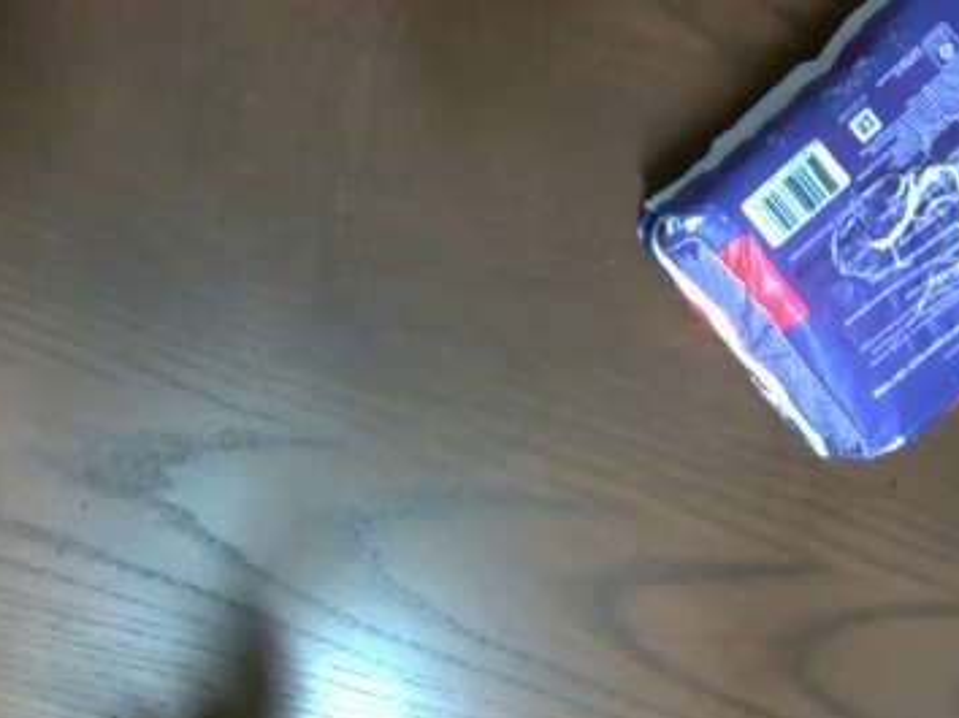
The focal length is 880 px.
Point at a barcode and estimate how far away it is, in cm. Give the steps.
Position in the image: (808, 185)
Edge pixels: (758, 227), (833, 161)
Apparent span = √((833 - 758)² + (227 - 161)²) = 100 px
Real span ≈ 3.2 cm
Depth = focal length × real span / apparent span = 880 × 3.2 / 100 = 28.2 cm
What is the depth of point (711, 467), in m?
0.376
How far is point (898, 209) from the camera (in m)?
0.295
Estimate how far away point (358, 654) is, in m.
0.385
